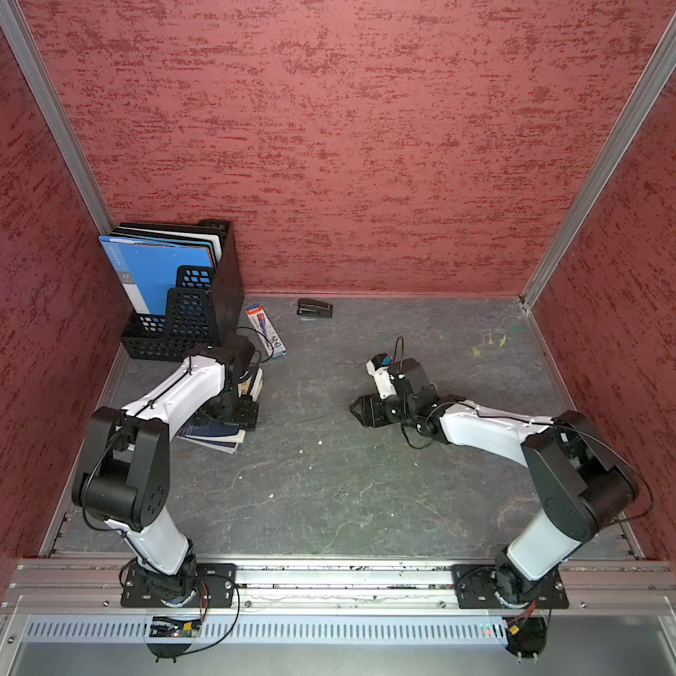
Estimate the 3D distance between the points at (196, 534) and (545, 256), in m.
1.124
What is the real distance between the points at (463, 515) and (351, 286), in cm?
68.3
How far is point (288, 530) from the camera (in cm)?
82.1
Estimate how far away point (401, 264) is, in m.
1.167
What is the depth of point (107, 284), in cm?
108.6
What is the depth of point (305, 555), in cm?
80.0
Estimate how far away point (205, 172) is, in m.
0.951
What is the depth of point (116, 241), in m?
0.903
